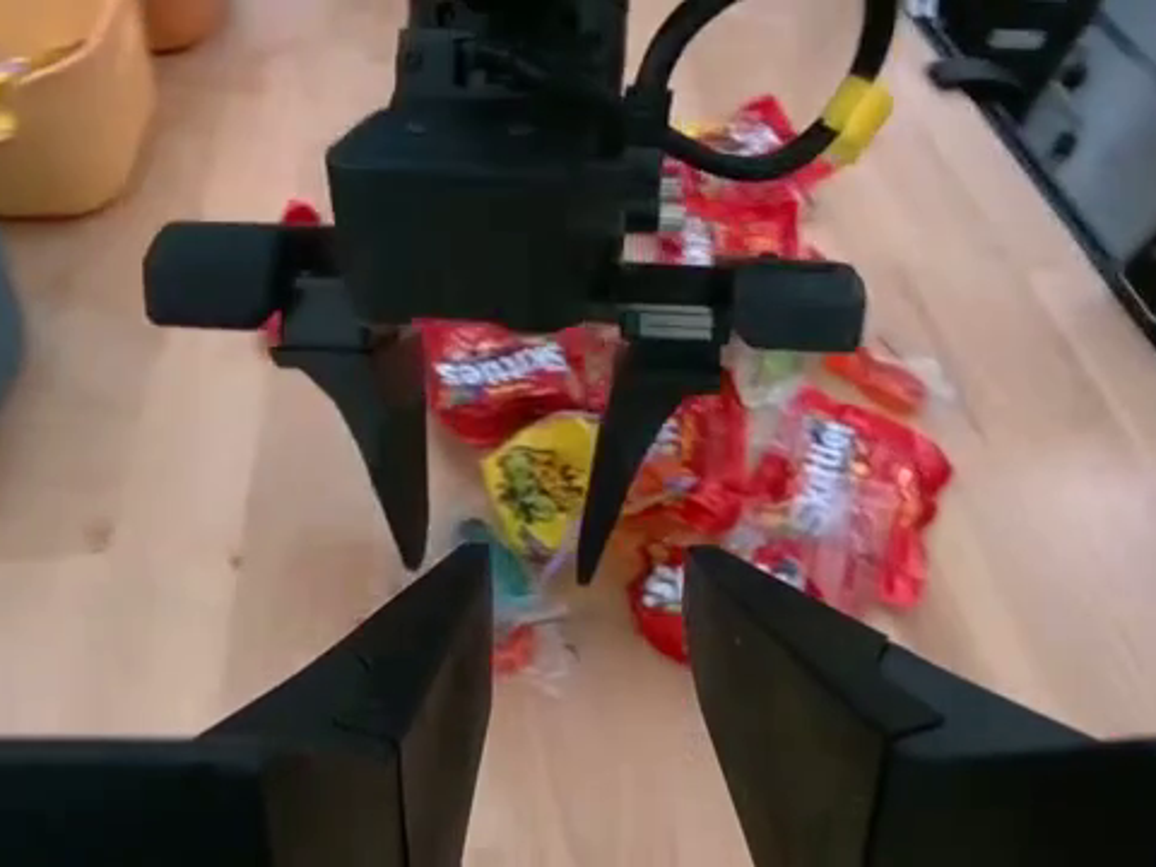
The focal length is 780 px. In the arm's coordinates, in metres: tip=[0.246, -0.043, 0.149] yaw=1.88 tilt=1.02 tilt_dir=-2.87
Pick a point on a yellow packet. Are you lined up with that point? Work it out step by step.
Yellow packet: at (540, 461)
Where the gripper would land if it went straight down: (537, 832)
Gap right in the picture ≈ -0.001 m
Gap up in the picture ≈ 0.117 m
Picture right, in the arm's axes = (cos(yaw), sin(yaw)) = (cos(1.88), sin(1.88)) = (-0.304, 0.953)
Picture up, in the arm's axes = (-sin(yaw), cos(yaw)) = (-0.953, -0.304)
Move = gap right · picture right + gap up · picture up = -0.001 · (-0.304, 0.953) + 0.117 · (-0.953, -0.304) = (-0.111, -0.037) m
New position = tip + move = (0.246, -0.043) + (-0.111, -0.037) = (0.135, -0.080) m
Distance to move = √((-0.111)² + (-0.037)²) = 0.117 m
Lined up (within 0.02 m)? 0.117 ≥ 0.02, so no
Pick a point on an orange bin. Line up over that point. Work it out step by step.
Orange bin: at (54, 172)
Where the gripper would land if it went straight down: (537, 832)
Gap right in the picture ≈ -0.226 m
Gap up in the picture ≈ 0.263 m
Picture right, in the arm's axes = (cos(yaw), sin(yaw)) = (cos(1.88), sin(1.88)) = (-0.304, 0.953)
Picture up, in the arm's axes = (-sin(yaw), cos(yaw)) = (-0.953, -0.304)
Move = gap right · picture right + gap up · picture up = -0.226 · (-0.304, 0.953) + 0.263 · (-0.953, -0.304) = (-0.182, -0.295) m
New position = tip + move = (0.246, -0.043) + (-0.182, -0.295) = (0.064, -0.338) m
Distance to move = √((-0.182)² + (-0.295)²) = 0.347 m
Lined up before the move (within 0.02 m)? 0.347 ≥ 0.02, so no
